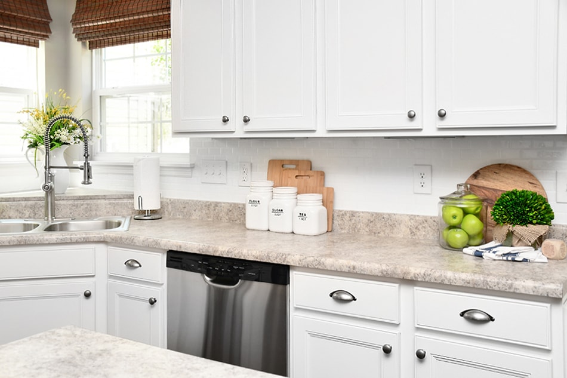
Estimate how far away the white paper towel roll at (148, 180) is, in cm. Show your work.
Opposite edges: (147, 156), (146, 210)
Actual size ≈ 30.7 cm
Size in the image = sqrt((147 - 146)^2 + (210 - 156)^2) = 54 px
Focal length ≈ 530 px
Distance = focal length * actual size / size in the image = 530 * 30.7 / 54 = 301.3 cm
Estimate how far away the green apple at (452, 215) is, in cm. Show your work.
Opposite edges: (441, 216), (463, 216)
Actual size ≈ 8.9 cm
Size in the image = 463 - 441 = 22 px
Distance = focal length * actual size / size in the image = 530 * 8.9 / 22 = 214.4 cm
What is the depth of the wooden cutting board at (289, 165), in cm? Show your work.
Opposite edges: (267, 169), (311, 169)
Actual size ≈ 23.4 cm
Size in the image = 311 - 267 = 44 px
Distance = focal length * actual size / size in the image = 530 * 23.4 / 44 = 281.9 cm
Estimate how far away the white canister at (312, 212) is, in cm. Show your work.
Opposite edges: (310, 193), (310, 235)
Actual size ≈ 20.1 cm
Size in the image = 235 - 193 = 42 px
Distance = focal length * actual size / size in the image = 530 * 20.1 / 42 = 253.6 cm
